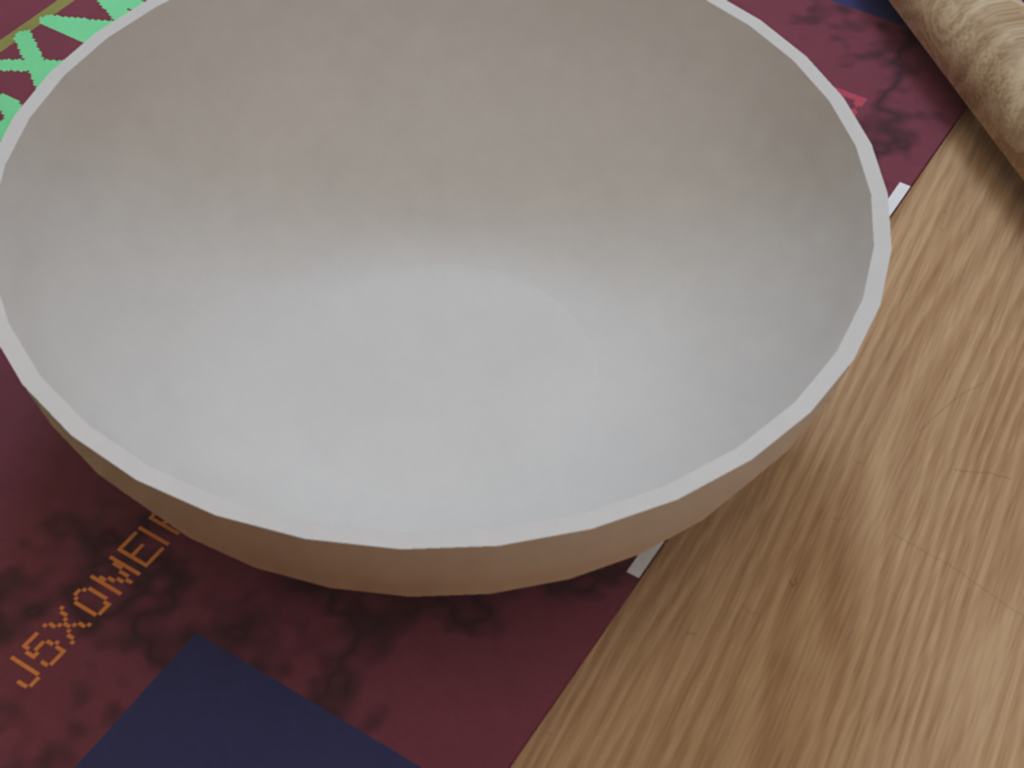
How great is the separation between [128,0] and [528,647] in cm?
22.3

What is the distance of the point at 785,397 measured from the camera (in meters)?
0.273

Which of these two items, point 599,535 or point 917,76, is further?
point 917,76

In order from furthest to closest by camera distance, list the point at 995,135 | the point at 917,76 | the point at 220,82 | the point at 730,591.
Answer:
1. the point at 917,76
2. the point at 995,135
3. the point at 220,82
4. the point at 730,591

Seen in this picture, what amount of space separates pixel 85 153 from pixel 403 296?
0.072 meters

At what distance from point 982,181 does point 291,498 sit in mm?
185

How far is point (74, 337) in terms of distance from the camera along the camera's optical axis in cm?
28.2

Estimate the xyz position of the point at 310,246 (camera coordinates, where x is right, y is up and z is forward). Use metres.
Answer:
(-0.044, 0.030, 0.333)

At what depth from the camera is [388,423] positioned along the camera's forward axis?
0.304 meters

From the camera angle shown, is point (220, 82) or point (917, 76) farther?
point (917, 76)

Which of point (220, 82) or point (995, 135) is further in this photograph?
point (995, 135)

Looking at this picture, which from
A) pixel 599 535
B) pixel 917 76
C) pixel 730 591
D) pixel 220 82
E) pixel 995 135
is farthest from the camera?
pixel 917 76

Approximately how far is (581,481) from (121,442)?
0.086 metres

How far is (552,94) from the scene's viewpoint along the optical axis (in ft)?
1.106

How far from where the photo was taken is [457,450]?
0.300 m

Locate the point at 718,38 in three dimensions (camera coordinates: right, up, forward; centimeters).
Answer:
(4.2, 7.1, 31.3)

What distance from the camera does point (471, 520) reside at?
28.7 centimetres

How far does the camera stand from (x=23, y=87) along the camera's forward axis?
379 millimetres

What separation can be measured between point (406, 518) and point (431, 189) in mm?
87

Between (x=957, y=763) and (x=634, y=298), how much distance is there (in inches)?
4.54

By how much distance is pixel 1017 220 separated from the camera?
1.166 feet

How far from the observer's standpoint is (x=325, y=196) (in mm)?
336

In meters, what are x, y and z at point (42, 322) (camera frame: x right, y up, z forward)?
(-0.084, 0.011, 0.273)
